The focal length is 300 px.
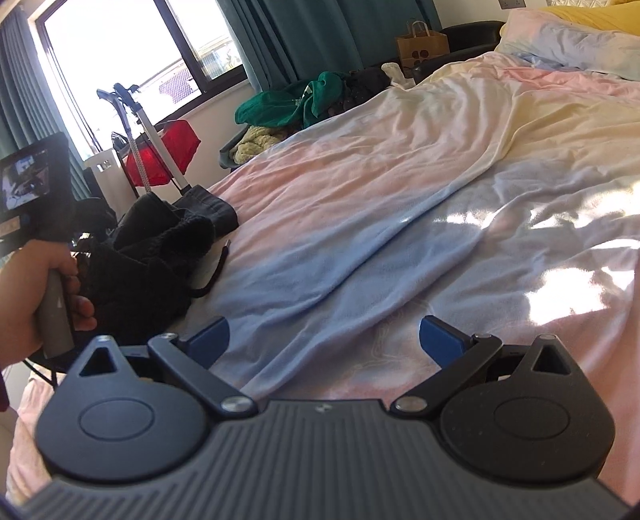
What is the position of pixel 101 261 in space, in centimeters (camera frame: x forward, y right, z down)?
(27.7, -26.4, 1.4)

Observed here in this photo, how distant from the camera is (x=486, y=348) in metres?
0.079

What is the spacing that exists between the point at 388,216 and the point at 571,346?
22.1 cm

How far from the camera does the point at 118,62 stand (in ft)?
4.185

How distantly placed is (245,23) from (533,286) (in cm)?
171.0

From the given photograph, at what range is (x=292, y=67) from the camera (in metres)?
1.415

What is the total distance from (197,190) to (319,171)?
0.911 ft

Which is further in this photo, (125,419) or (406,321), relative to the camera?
(406,321)

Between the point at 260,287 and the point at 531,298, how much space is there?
24.4 centimetres

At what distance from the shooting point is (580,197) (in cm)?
21.1

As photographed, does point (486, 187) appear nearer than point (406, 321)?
No

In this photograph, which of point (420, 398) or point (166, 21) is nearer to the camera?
point (420, 398)

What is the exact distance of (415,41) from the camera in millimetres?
1255

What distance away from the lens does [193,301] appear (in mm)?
334

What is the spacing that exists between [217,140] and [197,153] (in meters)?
0.144

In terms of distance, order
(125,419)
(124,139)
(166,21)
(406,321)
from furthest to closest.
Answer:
(124,139)
(166,21)
(406,321)
(125,419)

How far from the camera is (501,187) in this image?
0.874 ft

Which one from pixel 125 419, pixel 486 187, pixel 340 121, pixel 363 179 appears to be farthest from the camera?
pixel 340 121

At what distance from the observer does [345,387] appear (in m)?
0.175

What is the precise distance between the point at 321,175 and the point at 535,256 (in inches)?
13.18

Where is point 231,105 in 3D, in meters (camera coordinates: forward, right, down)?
(1.540, -0.555, -0.843)

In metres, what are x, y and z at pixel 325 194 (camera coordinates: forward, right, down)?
(0.402, -0.001, -0.075)

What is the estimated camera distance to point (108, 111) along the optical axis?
1.420m
